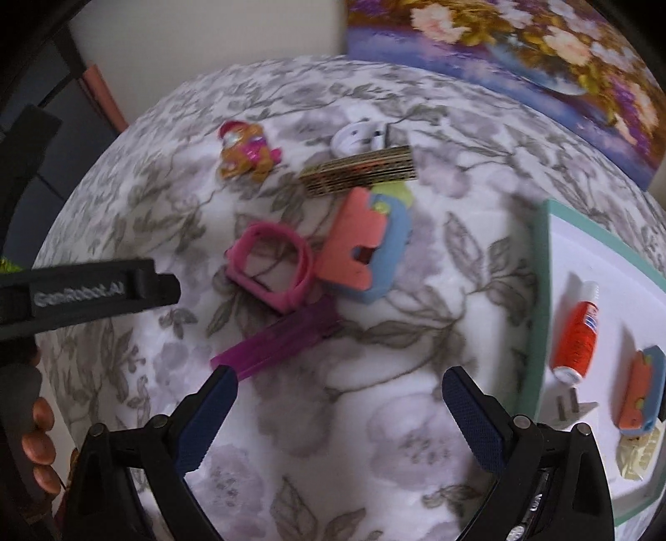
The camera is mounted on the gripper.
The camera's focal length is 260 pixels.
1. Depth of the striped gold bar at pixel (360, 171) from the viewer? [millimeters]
155 millimeters
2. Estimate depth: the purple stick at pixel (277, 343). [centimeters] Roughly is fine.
13 centimeters
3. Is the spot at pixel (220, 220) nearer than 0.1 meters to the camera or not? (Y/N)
N
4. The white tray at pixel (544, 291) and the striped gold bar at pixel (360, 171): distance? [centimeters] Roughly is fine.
14 centimeters
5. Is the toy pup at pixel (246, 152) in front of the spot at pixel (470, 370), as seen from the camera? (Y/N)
N
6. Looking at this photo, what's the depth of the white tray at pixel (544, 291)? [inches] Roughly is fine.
4 inches
